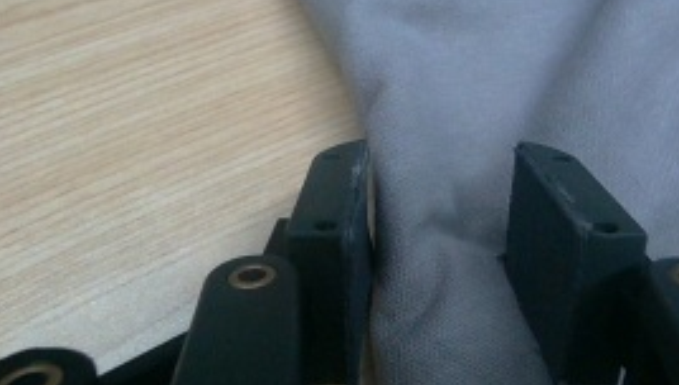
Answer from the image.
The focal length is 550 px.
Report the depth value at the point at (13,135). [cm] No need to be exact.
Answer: 14 cm
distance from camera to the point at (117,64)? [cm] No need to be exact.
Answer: 15 cm
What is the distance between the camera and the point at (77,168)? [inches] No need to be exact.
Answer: 5 in
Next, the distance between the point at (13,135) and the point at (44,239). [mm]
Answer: 31 mm
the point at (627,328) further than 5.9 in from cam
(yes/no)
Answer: no
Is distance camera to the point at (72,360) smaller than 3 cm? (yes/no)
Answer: no
